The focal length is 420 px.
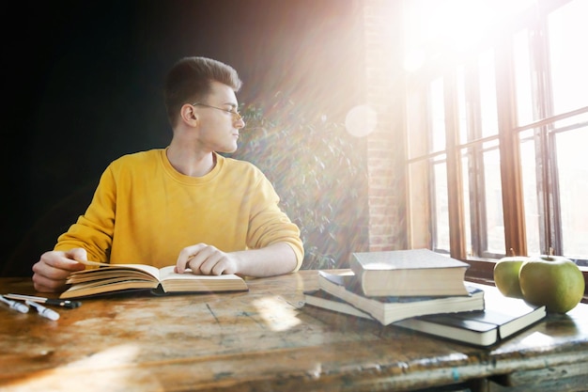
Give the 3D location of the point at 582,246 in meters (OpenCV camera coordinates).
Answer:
(1.40, 0.25, 2.05)

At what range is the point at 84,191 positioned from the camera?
107 inches

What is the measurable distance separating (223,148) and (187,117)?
255mm

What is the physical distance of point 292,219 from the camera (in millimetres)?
3070

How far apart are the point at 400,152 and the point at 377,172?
0.87 feet

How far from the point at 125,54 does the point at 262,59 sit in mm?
1001

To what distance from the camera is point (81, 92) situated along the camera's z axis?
273cm

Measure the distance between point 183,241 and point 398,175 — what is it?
2.34 meters

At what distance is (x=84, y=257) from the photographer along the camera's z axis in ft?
3.56

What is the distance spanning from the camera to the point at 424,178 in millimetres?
3453

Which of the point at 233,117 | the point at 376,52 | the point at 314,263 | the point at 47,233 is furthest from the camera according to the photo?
the point at 376,52

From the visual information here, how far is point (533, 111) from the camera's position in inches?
91.7

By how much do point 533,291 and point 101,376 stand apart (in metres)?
0.67

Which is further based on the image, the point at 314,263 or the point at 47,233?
the point at 314,263

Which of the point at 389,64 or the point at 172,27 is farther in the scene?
the point at 389,64

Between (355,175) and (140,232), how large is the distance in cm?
196

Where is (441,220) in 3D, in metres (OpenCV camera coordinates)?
(1.13, 0.19, 3.22)

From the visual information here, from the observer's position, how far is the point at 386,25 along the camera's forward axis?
3746mm

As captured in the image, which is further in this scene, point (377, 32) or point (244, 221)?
point (377, 32)

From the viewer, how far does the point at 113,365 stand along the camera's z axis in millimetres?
447

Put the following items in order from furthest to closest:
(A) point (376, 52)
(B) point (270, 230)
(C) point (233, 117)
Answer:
1. (A) point (376, 52)
2. (C) point (233, 117)
3. (B) point (270, 230)

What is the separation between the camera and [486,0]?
8.93ft

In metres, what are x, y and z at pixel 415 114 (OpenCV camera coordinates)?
(1.02, -0.69, 3.54)
